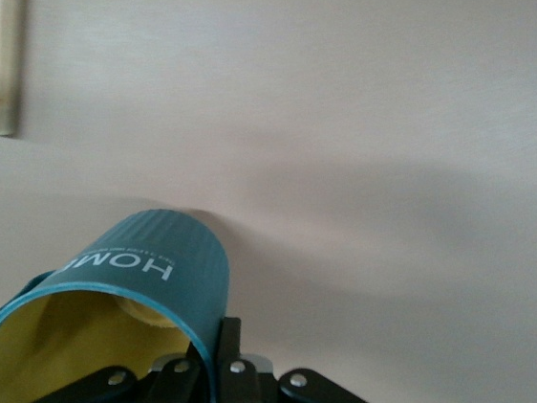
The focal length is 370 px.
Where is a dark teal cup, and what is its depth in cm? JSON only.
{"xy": [143, 294], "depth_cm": 11.2}
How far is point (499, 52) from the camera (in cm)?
19.3
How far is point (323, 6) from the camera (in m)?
0.197
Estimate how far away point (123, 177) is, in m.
0.229
